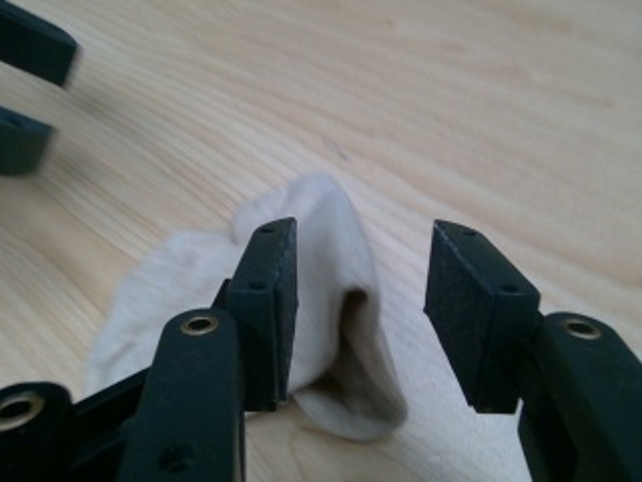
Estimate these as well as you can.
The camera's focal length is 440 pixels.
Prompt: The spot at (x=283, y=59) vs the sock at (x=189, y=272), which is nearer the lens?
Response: It's the sock at (x=189, y=272).

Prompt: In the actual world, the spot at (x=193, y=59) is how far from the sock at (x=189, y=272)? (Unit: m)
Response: They're about 0.149 m apart.

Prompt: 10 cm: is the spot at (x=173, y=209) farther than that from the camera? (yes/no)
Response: yes

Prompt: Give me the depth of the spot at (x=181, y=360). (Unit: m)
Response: 0.063 m from the camera.

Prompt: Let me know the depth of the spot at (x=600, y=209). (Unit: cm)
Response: 18.3 cm from the camera.

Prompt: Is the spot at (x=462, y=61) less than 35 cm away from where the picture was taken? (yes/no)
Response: yes

